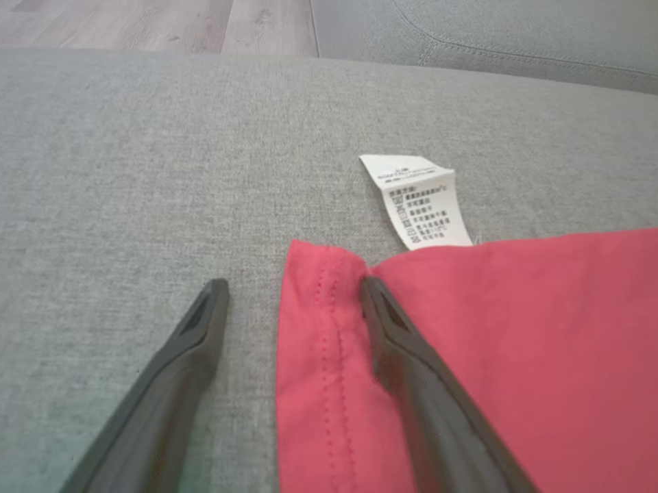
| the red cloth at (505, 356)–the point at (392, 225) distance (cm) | 5.5 |
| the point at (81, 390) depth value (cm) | 7.5 |
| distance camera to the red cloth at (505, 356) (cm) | 9.7 |
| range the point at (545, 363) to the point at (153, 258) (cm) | 12.0 |
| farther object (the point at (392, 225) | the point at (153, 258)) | point at (392, 225) |
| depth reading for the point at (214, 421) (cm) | 7.7 |
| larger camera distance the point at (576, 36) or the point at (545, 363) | point at (576, 36) |
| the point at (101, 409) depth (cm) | 7.4 |
